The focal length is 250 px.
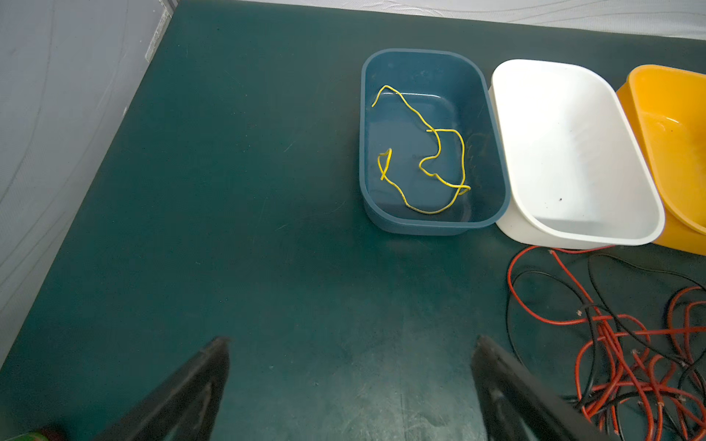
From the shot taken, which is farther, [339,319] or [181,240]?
[181,240]

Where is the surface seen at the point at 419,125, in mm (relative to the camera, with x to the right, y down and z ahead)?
(108, -122, 375)

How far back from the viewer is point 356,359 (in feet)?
0.865

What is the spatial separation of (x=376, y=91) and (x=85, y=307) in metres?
0.445

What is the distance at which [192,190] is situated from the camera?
0.330 m

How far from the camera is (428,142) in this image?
14.35 inches

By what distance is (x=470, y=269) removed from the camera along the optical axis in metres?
0.302

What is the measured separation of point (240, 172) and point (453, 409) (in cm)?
36.1

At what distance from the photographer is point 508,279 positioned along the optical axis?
297 millimetres

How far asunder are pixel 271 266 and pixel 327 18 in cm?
44.7

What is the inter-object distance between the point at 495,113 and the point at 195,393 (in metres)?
0.378

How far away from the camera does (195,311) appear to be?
0.277 metres

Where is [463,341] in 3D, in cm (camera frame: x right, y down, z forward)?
(12.7, 13.3, 27.3)

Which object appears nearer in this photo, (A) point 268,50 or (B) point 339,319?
(B) point 339,319

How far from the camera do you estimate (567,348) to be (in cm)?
27.3

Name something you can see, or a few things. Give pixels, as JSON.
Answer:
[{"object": "yellow cable", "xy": [433, 161]}]

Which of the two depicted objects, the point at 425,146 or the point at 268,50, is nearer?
the point at 425,146

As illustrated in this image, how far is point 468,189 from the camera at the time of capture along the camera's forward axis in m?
0.331
